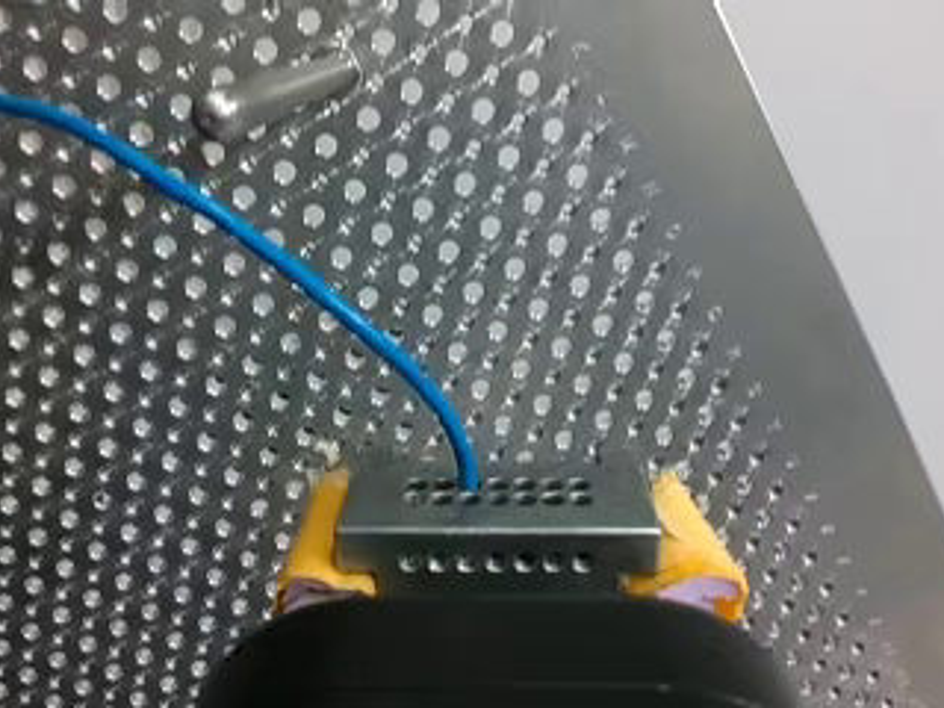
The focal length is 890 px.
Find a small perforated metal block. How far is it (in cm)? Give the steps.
Location: (553, 529)
Opposite edges: (340, 526), (659, 534)
Size in the image = sqrt((659 - 340)^2 + (534 - 526)^2) = 319 px
Physical size ≈ 3.9 cm
Depth = focal length * physical size / size in the image = 890 * 3.9 / 319 = 10.9 cm
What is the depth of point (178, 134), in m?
0.350
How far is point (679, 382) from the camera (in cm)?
38.5
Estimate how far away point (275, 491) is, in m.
0.411
